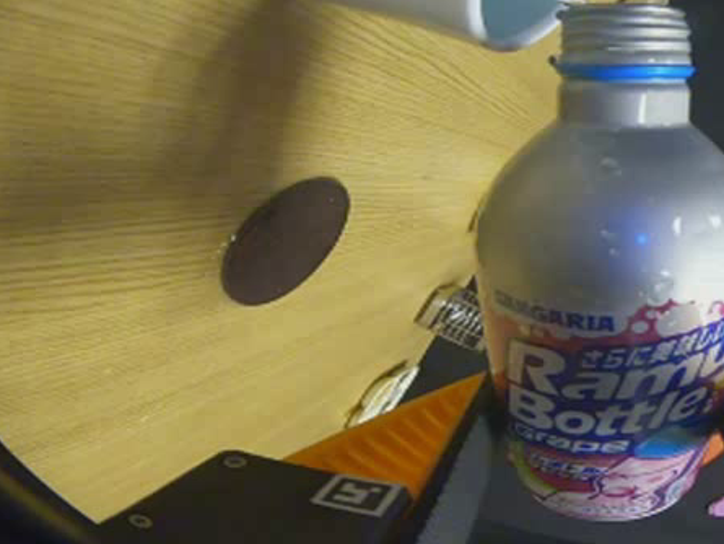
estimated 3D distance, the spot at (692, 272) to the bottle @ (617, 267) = 1.5 cm
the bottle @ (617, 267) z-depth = 8.5 cm
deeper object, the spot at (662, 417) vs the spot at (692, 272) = The spot at (662, 417)
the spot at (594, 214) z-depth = 8.6 cm
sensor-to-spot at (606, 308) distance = 8.9 cm
